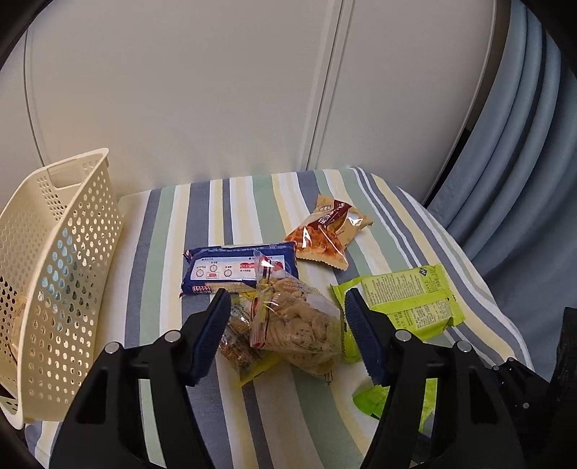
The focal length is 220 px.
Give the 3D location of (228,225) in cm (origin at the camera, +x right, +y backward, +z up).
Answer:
(-7.3, -27.4, 1.4)

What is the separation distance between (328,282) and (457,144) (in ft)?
1.87

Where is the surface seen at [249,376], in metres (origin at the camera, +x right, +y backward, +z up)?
(-0.030, -0.155, -0.115)

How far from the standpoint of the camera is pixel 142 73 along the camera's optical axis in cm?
16.9

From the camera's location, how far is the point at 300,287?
0.581ft

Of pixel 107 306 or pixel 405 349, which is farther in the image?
pixel 107 306

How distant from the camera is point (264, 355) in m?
0.16

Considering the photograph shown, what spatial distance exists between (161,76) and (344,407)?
1.312 feet

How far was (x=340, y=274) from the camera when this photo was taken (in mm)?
248

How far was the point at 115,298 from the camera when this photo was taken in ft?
0.59

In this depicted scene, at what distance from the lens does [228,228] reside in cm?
27.0

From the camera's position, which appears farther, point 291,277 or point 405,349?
point 291,277

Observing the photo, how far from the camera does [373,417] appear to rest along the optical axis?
140 millimetres

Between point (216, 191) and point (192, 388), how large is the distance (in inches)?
10.14

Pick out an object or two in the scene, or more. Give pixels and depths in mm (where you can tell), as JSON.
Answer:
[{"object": "striped cloth", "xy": [202, 216], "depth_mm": 276}, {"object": "cream perforated basket", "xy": [65, 259]}, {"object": "orange waffle packet", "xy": [325, 234], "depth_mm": 237}, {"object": "blue curtain", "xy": [523, 180]}, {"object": "blue packet", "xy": [231, 268], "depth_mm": 197}]

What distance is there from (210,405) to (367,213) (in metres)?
0.32

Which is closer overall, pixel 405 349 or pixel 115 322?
pixel 405 349

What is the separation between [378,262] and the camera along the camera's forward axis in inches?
10.55
